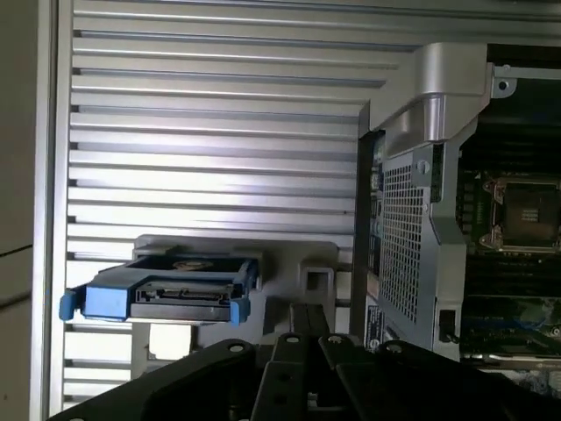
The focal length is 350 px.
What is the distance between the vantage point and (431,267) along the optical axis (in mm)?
213

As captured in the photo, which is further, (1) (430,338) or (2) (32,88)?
(2) (32,88)

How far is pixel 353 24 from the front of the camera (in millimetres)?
369

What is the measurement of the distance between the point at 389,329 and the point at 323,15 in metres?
0.330

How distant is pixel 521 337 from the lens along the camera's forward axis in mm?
324

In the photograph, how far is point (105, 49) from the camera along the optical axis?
370mm

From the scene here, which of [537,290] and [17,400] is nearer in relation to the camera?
[537,290]

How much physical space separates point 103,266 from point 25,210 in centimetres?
107.0

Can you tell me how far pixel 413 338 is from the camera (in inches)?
9.29

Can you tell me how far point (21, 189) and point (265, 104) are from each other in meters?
1.203

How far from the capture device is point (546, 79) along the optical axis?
20.5 centimetres

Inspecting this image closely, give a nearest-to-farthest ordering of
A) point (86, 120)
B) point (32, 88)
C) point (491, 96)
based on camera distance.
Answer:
1. point (491, 96)
2. point (86, 120)
3. point (32, 88)

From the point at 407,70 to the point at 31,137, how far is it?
1364mm

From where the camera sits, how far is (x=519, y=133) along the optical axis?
350 mm

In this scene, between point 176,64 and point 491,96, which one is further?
point 176,64

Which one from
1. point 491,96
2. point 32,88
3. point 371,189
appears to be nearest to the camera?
point 491,96

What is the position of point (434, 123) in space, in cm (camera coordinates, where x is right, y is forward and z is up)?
(9.4, 21.1, 5.6)

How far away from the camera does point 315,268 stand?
33.4 cm

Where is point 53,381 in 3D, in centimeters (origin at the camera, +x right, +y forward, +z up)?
(-25.1, 37.9, -18.5)

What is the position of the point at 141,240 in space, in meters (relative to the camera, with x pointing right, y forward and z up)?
(-0.150, 0.371, -0.028)

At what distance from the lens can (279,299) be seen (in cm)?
37.3

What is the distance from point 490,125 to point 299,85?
0.657ft

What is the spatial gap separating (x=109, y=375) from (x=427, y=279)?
353mm
